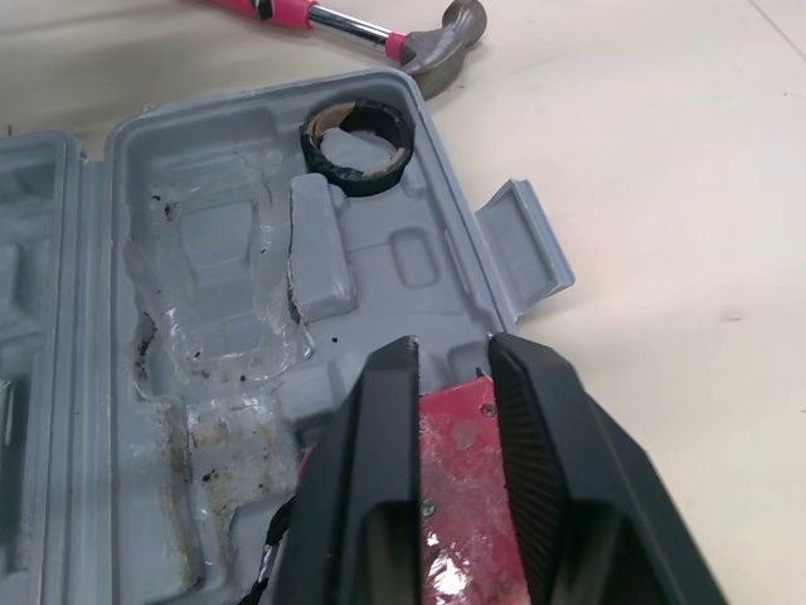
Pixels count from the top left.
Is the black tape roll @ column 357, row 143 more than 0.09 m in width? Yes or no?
No
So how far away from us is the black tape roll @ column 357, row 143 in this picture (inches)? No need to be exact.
Approximately 8 in
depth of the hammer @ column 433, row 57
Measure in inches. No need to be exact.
Approximately 9 in
